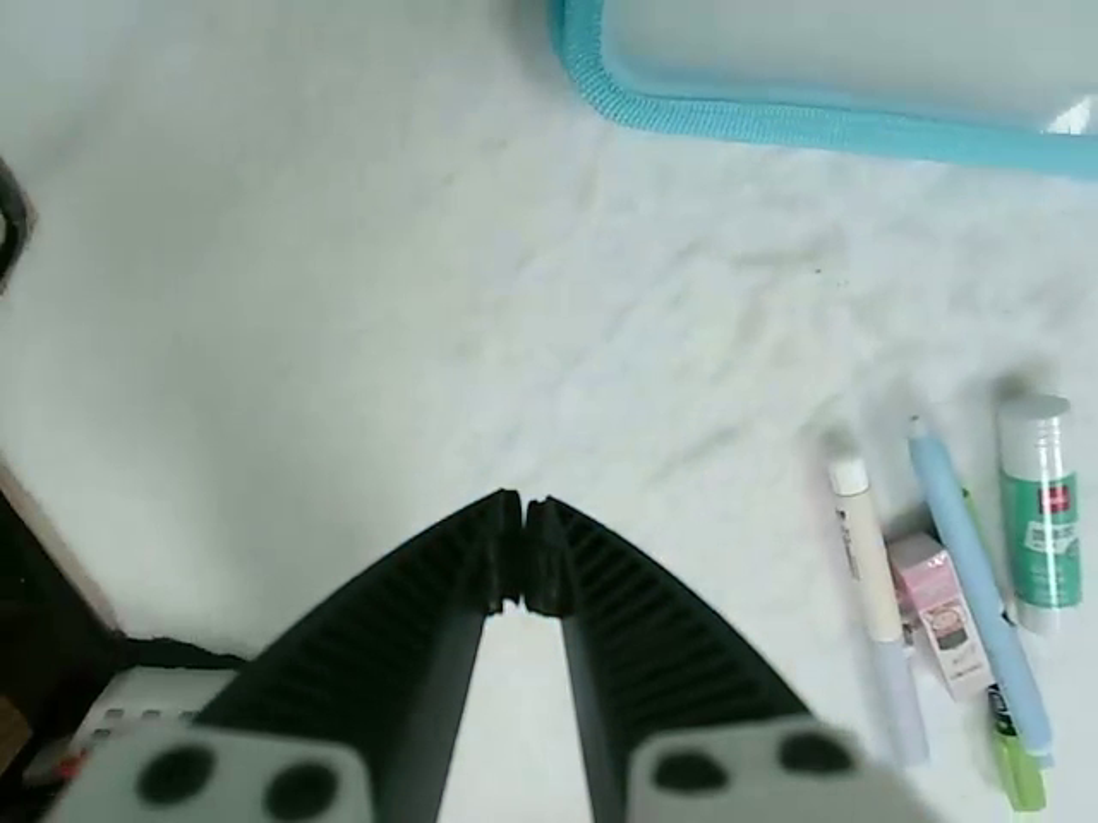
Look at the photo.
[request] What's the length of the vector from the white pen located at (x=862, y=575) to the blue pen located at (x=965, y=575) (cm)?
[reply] approx. 3.4 centimetres
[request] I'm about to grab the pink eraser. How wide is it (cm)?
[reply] approx. 1.8 centimetres
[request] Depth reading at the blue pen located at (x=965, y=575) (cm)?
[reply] approx. 25.3 centimetres
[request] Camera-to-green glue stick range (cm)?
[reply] approx. 24.5 centimetres
